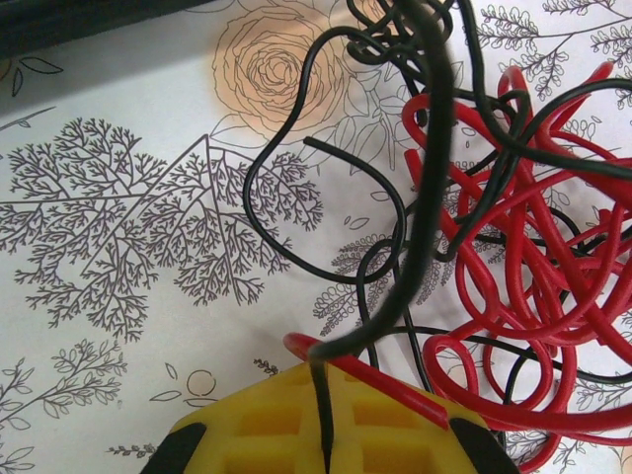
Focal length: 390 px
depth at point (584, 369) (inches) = 4.6
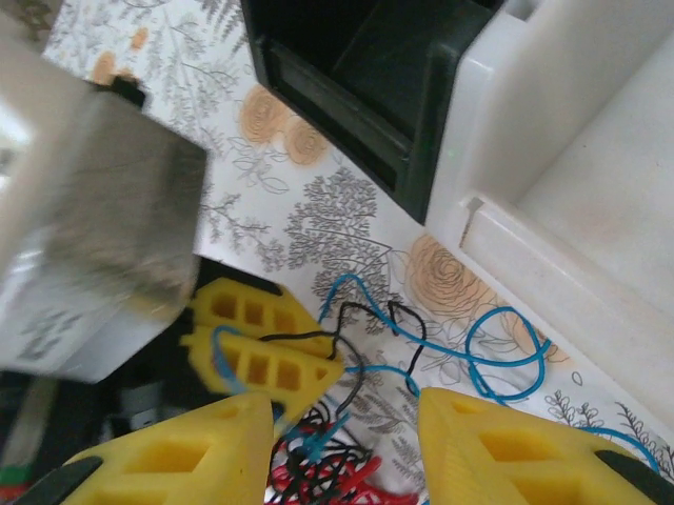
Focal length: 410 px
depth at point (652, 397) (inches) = 4.0
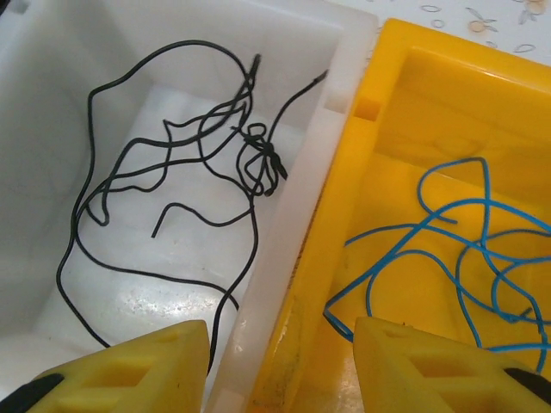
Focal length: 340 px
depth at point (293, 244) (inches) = 3.8
